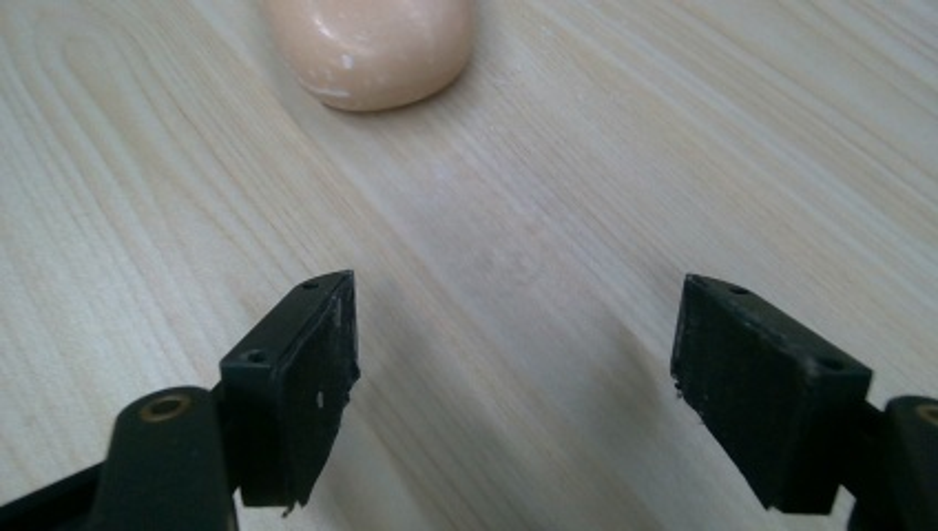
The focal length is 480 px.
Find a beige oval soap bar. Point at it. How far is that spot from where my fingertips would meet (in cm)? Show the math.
Where the fingertips would meet: at (506, 293), depth ≈ 11.2 cm
Beige oval soap bar: at (377, 51), depth ≈ 11.7 cm
Forward = object depth − fingertip depth = 11.7 − 11.2 = 0.5 cm
Right of the fingertips ≈ -3.1 cm
Down from the fingertips ≈ -5.8 cm
Total distance = √(forward² + right² + down²) = √(0.5² + (-3.1)² + (-5.8)²) = 6.6 cm
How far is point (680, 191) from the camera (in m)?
0.131
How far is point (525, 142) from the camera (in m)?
0.135
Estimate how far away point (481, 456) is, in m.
0.108
